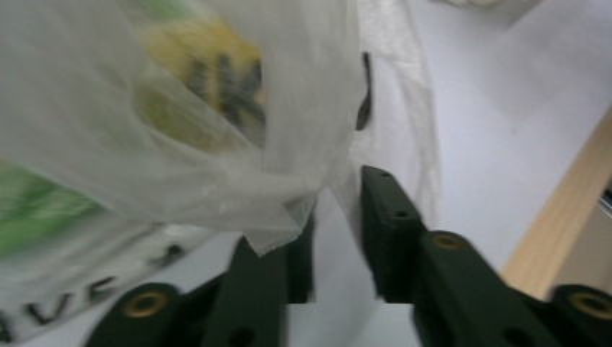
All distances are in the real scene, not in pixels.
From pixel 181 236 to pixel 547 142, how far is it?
0.21 metres

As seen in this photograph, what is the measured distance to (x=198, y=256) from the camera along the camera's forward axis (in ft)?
0.34

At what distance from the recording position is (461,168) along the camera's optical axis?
0.17 m

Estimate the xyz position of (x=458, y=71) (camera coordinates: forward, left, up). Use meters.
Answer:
(0.199, -0.097, 0.065)

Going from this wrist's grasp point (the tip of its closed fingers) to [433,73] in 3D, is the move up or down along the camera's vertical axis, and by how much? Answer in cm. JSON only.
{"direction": "up", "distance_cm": 7.0}

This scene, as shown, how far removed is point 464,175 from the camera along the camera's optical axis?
16.8 centimetres

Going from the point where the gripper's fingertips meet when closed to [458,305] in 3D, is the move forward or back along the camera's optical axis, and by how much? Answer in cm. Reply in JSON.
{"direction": "back", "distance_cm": 6.0}

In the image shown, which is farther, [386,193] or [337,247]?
[337,247]

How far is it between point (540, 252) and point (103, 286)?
0.641 ft

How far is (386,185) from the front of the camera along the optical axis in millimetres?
92

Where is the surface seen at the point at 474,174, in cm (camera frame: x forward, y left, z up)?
(17.0, -9.2, 0.0)

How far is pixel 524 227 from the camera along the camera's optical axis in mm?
165

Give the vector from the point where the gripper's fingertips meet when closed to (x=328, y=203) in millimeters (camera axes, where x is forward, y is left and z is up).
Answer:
(19, 0, -5)

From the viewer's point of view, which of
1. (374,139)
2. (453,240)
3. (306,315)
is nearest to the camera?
(453,240)

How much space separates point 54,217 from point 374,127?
133 millimetres

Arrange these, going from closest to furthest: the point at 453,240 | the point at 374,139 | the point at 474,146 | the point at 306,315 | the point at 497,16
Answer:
the point at 453,240, the point at 306,315, the point at 374,139, the point at 474,146, the point at 497,16

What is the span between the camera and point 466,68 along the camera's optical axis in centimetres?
20.2

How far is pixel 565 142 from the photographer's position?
0.20 meters

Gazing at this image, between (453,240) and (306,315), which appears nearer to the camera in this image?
(453,240)

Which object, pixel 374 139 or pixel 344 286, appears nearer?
pixel 344 286

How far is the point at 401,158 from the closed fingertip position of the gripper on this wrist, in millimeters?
65

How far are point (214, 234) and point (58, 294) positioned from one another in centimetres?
4.6

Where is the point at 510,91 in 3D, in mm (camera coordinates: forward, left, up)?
(202, -132, 53)

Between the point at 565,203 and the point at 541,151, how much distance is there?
3.3 cm

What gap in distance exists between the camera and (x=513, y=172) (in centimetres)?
17.7

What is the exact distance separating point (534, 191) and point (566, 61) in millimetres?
123

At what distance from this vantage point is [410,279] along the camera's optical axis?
7.4 cm
